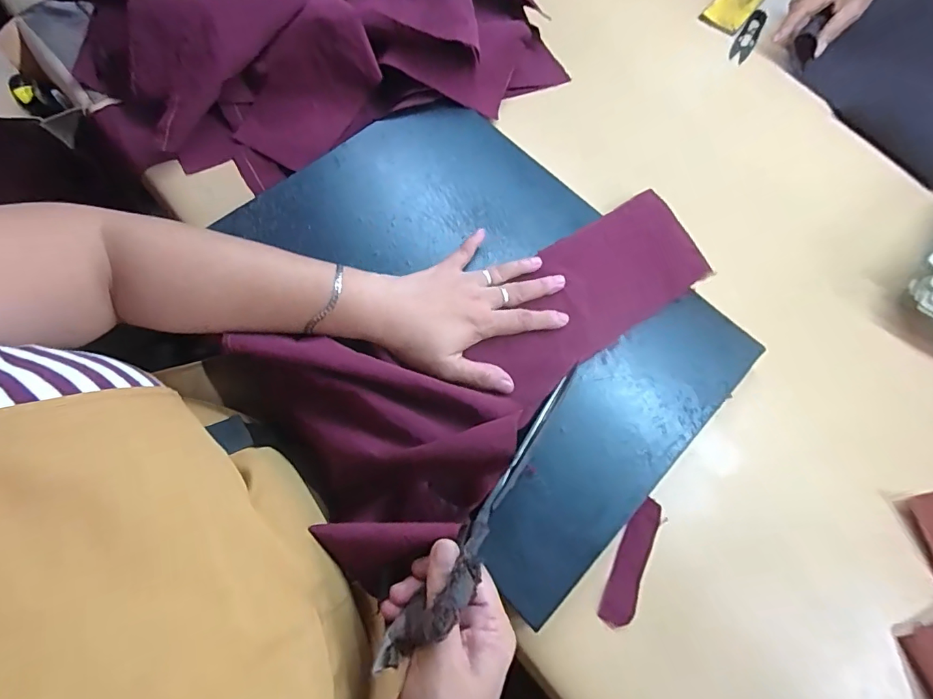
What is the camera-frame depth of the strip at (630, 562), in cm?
35.1
